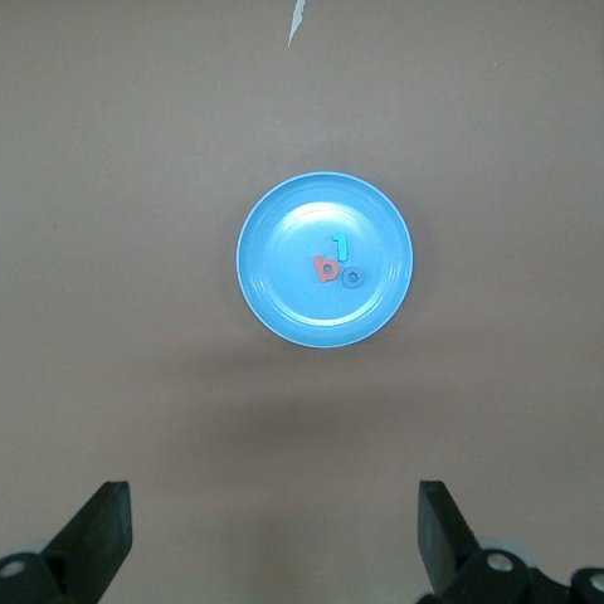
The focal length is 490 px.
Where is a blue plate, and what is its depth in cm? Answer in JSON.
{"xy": [324, 252], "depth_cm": 56.3}
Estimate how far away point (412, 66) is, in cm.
53.7
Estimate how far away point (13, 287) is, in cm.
57.8
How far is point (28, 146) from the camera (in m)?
0.55
